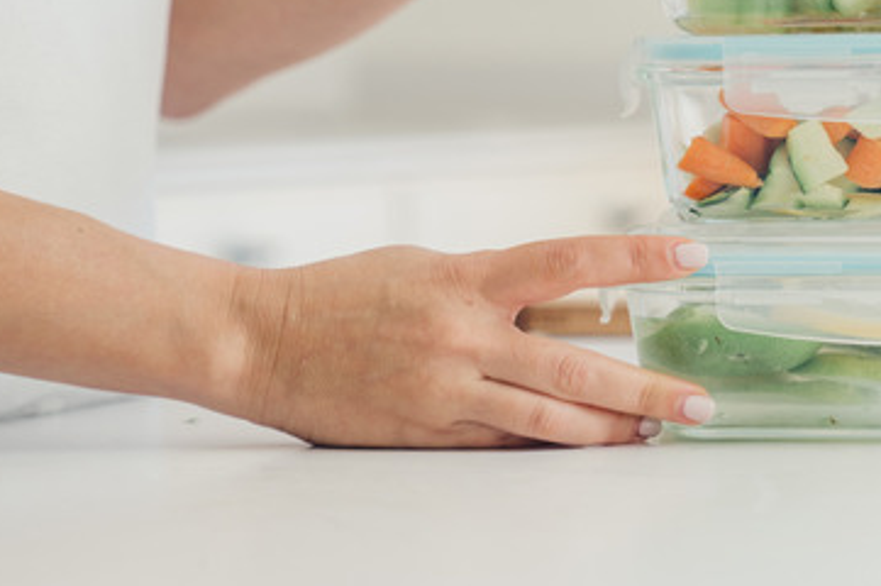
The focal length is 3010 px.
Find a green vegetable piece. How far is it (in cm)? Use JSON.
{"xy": [718, 347], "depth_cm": 100.8}
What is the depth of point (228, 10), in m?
1.375
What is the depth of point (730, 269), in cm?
99.6
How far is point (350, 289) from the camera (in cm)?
99.4
